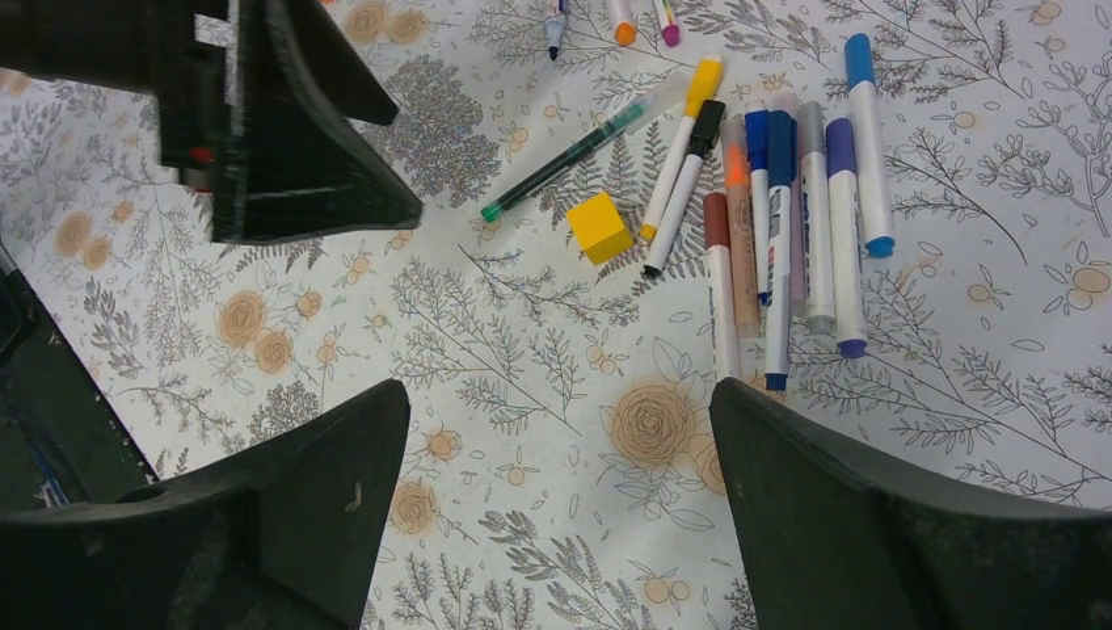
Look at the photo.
How wide is the yellow block from the gripper's point of view?
Answer: 2.5 centimetres
What's the distance to the marker at (x=859, y=51) from the camera position?
Answer: 29.3 centimetres
How far from the camera would you say the yellow block is?
Answer: 29.8 centimetres
